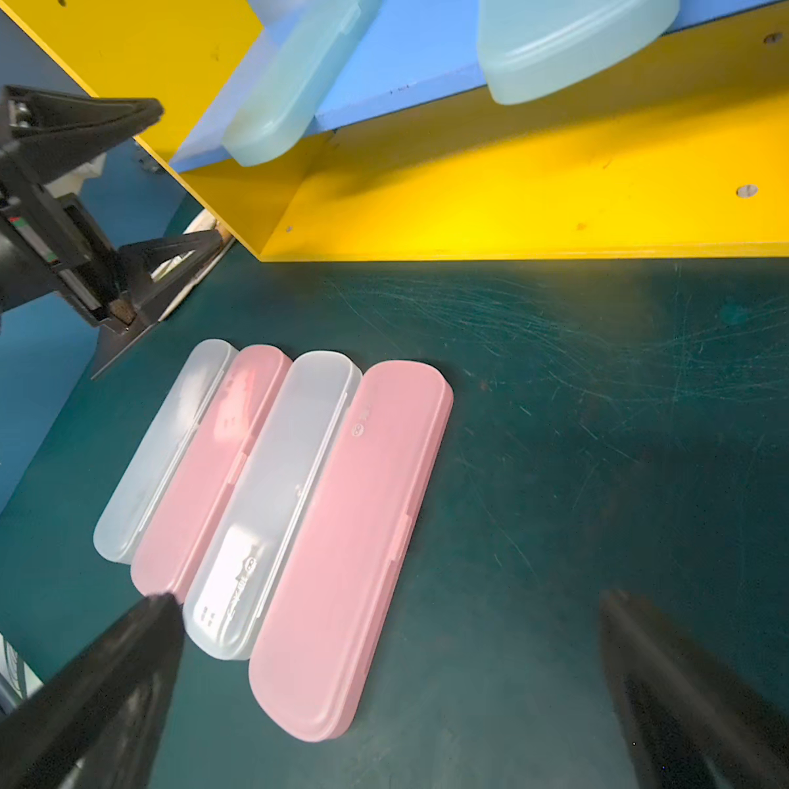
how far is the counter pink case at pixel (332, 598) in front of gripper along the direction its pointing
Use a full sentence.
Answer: The axial distance from the jaws to the counter pink case at pixel (332, 598) is 0.120m.
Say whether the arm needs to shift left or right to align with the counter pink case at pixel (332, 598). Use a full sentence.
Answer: The counter pink case at pixel (332, 598) lies to the gripper's left.
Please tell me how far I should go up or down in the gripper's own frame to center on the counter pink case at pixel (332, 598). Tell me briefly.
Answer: The gripper should go 0.147m down.
